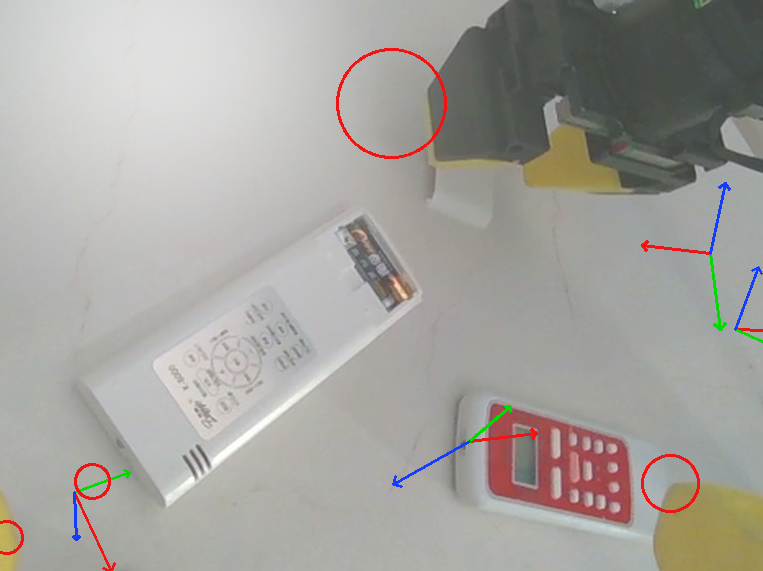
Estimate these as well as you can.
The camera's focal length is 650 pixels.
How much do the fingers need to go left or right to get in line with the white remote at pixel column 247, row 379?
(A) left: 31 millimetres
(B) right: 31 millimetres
(A)
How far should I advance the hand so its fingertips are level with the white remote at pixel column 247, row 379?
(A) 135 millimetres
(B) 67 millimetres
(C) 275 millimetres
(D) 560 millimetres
(A)
